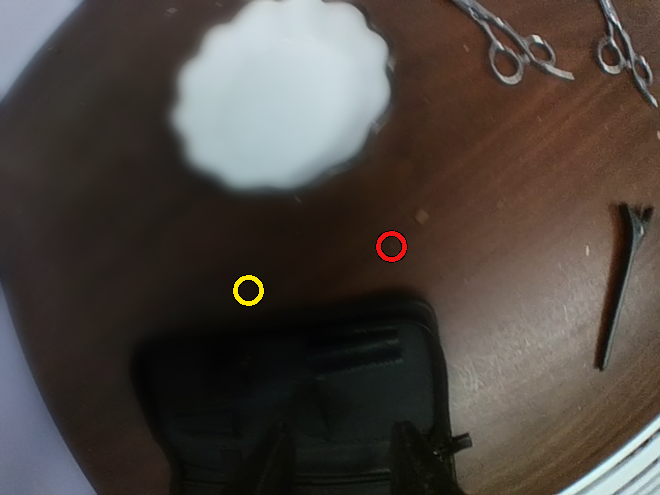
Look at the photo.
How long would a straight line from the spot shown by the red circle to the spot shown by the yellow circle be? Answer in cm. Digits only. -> 9.8
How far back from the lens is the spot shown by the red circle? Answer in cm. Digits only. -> 21.1
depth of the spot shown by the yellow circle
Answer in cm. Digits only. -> 22.6
